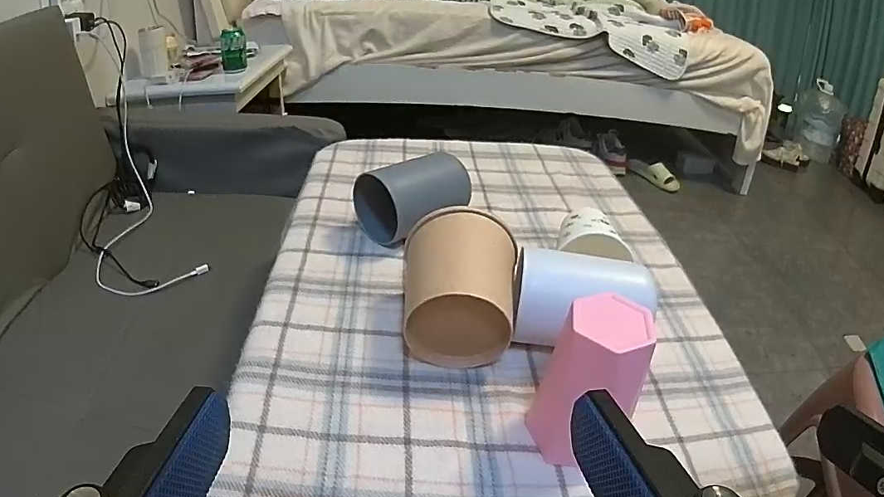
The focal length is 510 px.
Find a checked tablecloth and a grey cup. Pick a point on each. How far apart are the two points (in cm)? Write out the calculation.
Checked tablecloth: pixel (384, 455), depth ≈ 29.8 cm
Grey cup: pixel (409, 195), depth ≈ 46.4 cm
Gap across the image ≈ 17.9 cm
Depth gap = 46.4 - 29.8 = 16.6 cm
Distance = sqrt(gap across the image^2 + depth gap^2) = sqrt(17.9^2 + 16.6^2) = 24.4 cm
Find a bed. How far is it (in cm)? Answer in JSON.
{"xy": [500, 56], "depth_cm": 157.9}
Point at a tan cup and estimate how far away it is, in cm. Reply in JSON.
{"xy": [457, 297], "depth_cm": 31.9}
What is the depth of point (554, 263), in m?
0.348
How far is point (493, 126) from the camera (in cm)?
198.3
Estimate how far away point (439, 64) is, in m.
1.605
